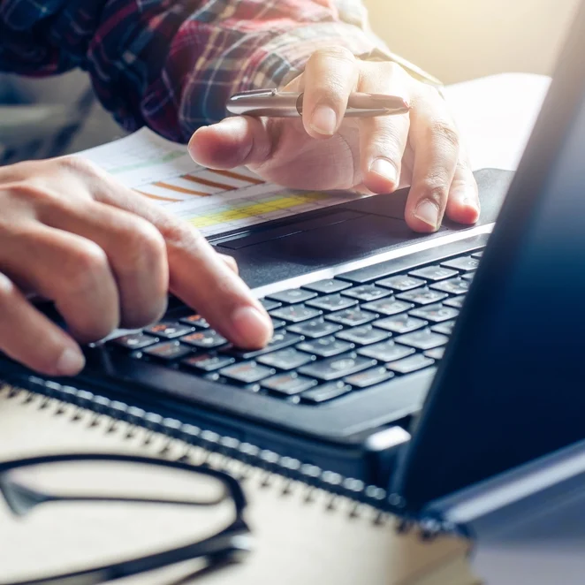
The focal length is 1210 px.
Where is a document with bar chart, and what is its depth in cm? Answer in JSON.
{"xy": [202, 184], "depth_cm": 95.2}
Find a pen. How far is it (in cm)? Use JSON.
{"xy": [295, 103], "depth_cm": 93.3}
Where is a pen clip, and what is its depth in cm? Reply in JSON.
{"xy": [254, 94], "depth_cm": 95.3}
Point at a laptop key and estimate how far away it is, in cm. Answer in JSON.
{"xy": [269, 346], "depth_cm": 65.0}
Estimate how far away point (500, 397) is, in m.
0.534
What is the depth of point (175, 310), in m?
0.701
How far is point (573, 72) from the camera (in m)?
0.495
